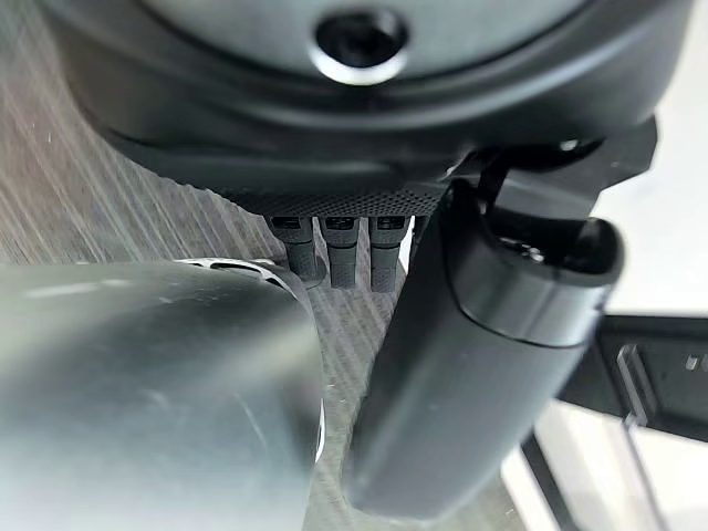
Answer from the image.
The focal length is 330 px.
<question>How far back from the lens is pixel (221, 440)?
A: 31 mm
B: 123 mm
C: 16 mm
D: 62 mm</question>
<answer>D</answer>
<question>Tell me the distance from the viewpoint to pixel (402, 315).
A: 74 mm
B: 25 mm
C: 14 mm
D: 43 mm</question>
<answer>A</answer>
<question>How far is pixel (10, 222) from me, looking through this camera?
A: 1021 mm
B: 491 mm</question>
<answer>B</answer>
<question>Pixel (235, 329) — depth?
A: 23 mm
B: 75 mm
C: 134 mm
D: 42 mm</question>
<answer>B</answer>
